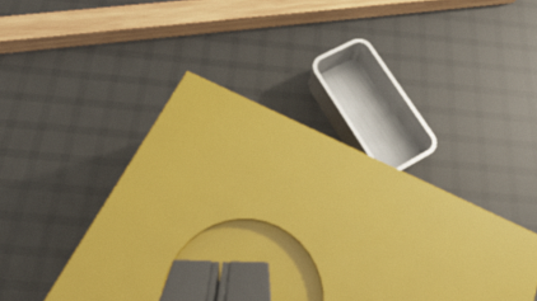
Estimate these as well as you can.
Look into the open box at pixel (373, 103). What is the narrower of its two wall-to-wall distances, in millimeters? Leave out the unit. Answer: 28
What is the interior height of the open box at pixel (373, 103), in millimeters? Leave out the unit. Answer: 18
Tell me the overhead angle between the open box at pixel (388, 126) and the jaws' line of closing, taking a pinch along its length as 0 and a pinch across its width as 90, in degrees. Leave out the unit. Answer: 59
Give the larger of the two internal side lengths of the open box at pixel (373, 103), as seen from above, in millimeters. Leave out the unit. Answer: 60
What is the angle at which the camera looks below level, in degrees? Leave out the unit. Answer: 71
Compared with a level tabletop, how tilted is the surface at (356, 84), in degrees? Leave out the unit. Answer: 0
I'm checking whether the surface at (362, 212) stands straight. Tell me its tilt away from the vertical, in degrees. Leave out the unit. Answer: 90
